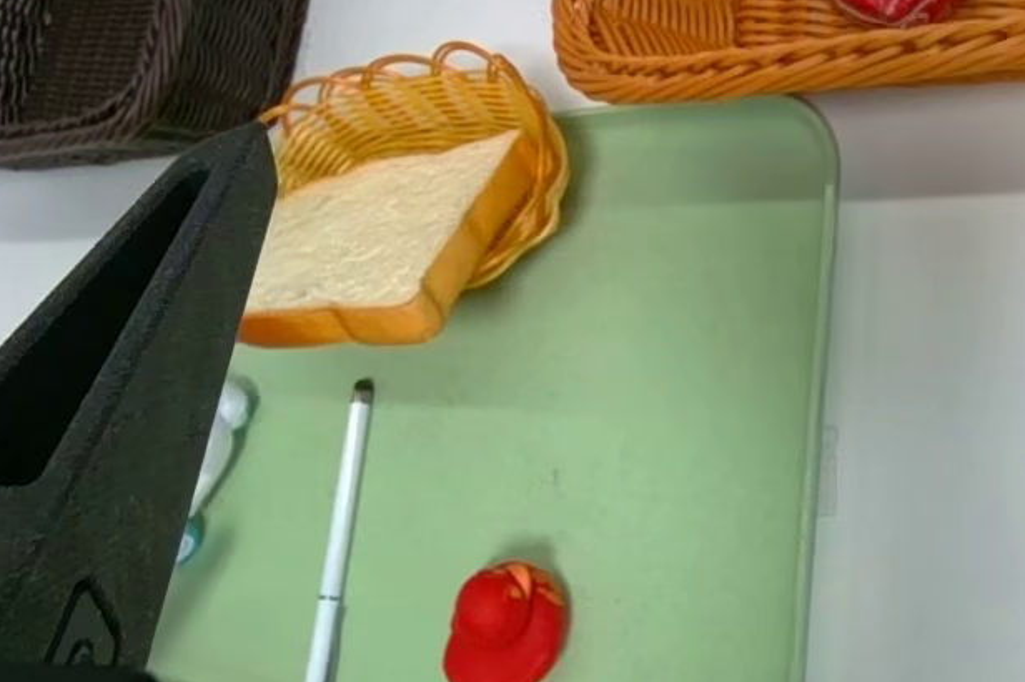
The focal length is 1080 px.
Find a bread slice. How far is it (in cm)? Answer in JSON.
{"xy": [376, 240], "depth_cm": 41.7}
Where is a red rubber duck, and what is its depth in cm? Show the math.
Pixel: (503, 631)
Edges: (451, 621), (562, 644)
Apparent size = √((562 - 451)² + (644 - 621)²) = 113 px
True size ≈ 4.1 cm
Distance from the camera = focal length · true size / apparent size = 1080 · 4.1 / 113 = 39.2 cm
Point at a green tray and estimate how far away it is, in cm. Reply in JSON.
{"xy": [591, 439], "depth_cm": 41.9}
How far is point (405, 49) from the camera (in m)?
0.553
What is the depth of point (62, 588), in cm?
7.1
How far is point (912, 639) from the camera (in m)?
0.339
